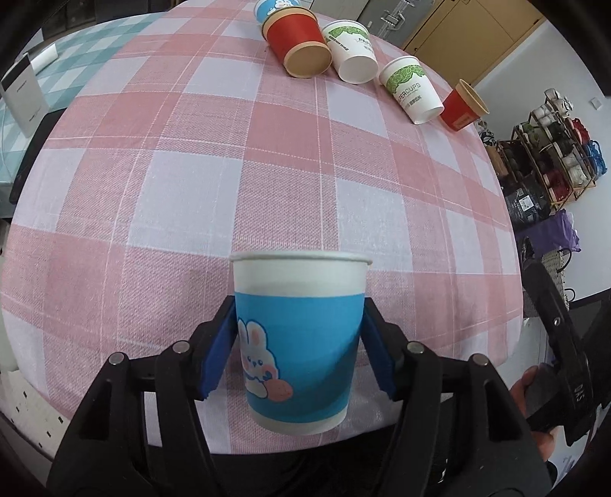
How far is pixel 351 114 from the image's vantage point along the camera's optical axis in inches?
9.07

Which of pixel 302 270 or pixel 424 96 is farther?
pixel 424 96

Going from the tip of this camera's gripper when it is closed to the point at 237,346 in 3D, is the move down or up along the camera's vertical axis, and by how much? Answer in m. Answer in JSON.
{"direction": "down", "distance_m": 0.031}

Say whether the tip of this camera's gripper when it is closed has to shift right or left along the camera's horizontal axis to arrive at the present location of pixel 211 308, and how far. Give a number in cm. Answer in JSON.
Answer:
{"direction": "left", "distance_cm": 5.4}

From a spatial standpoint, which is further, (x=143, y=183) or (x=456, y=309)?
(x=456, y=309)

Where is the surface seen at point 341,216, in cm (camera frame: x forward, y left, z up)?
(18.3, -3.3, 1.9)

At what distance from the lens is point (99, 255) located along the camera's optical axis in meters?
0.115

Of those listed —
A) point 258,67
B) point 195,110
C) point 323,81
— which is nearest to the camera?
point 195,110

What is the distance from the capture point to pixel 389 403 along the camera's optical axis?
148 mm

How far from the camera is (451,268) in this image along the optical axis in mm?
213

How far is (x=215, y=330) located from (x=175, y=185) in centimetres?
11.2

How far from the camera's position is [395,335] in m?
0.082

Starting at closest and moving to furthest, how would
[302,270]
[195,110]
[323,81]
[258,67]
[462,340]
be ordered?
[302,270] < [195,110] < [462,340] < [258,67] < [323,81]

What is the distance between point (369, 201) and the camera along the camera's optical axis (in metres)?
0.198

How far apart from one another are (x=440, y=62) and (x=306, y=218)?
256.3 cm

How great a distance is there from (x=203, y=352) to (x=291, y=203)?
124 mm

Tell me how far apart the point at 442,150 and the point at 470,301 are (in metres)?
0.215

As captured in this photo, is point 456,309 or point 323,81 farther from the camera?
point 323,81

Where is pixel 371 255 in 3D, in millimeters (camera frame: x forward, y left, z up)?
(182, -57, -13)

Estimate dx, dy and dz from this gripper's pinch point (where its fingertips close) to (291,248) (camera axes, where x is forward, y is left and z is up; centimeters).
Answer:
(3.1, 0.5, 2.9)

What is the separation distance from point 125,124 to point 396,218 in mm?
262

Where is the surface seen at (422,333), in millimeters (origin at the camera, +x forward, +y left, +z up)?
(177, -110, -83)

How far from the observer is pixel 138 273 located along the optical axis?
0.123 meters

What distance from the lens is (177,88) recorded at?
17.2 cm

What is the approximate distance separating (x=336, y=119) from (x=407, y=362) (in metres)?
0.225

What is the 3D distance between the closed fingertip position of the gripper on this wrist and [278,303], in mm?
50

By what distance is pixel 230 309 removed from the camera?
0.335 ft
